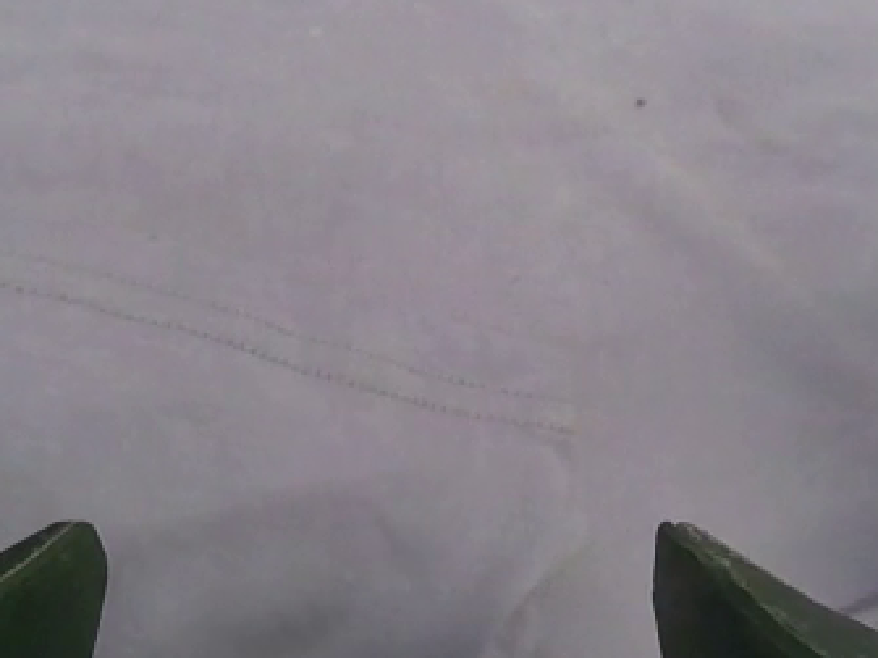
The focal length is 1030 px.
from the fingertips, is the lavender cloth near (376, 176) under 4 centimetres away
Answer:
No.
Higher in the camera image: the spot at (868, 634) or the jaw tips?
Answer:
The jaw tips.
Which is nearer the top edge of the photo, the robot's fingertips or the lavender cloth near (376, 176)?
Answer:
The lavender cloth near (376, 176).
